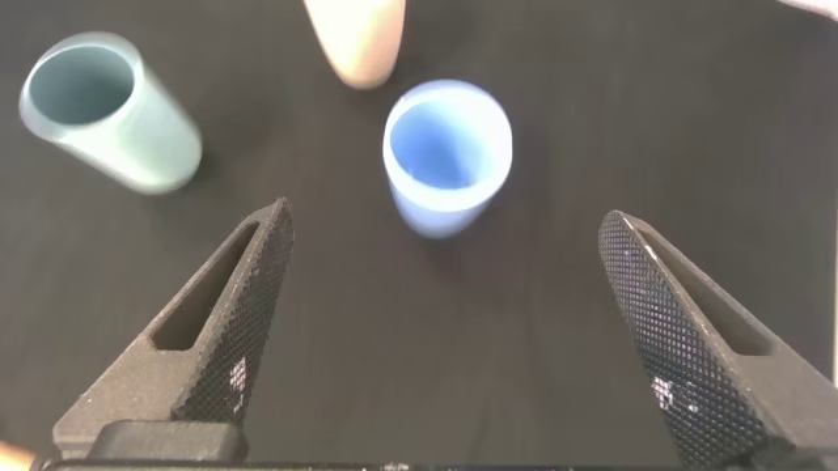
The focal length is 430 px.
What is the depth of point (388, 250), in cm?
34.5
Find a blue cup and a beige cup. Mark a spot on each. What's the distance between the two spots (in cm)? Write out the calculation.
Blue cup: pixel (447, 155), depth ≈ 32.9 cm
Beige cup: pixel (354, 37), depth ≈ 31.5 cm
Gap in the image plane ≈ 11.0 cm
Depth gap = 32.9 − 31.5 = 1.4 cm
Distance = √(gap in the image plane² + depth gap²) = √(11.0² + 1.4²) = 11.1 cm
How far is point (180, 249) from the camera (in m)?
0.342
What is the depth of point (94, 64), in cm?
29.2
